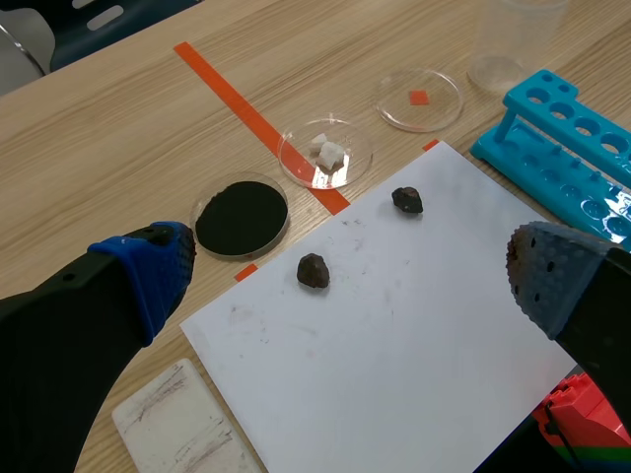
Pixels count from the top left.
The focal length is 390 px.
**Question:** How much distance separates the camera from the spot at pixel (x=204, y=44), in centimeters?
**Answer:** Around 48.7 cm.

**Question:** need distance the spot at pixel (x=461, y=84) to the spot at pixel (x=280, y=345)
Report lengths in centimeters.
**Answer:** approx 34.0 cm

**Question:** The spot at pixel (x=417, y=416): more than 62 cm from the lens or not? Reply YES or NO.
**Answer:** NO.

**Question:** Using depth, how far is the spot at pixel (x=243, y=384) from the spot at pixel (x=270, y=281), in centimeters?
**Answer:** Somewhere around 8.4 cm.

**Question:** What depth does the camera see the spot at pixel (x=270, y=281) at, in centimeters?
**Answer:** Approximately 32.3 cm.

